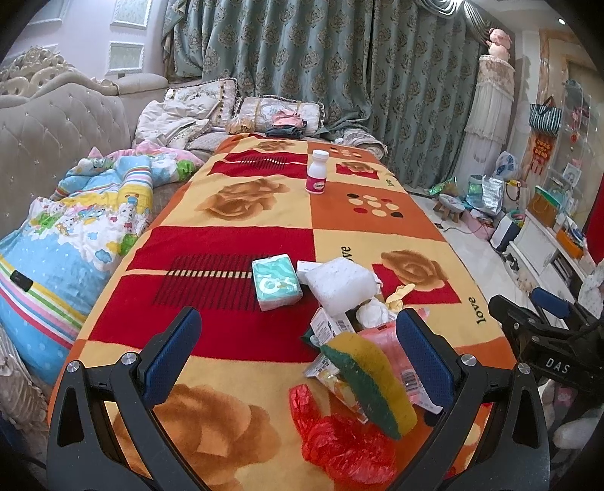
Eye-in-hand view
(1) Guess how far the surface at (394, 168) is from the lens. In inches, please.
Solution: 83.7 inches.
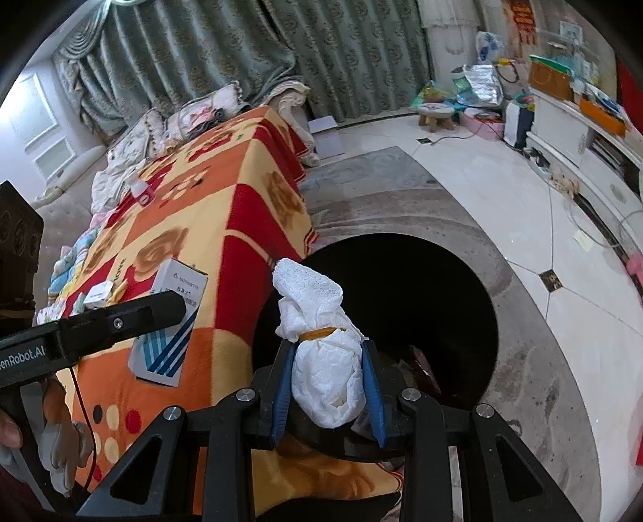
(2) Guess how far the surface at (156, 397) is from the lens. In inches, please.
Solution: 7.1 inches.
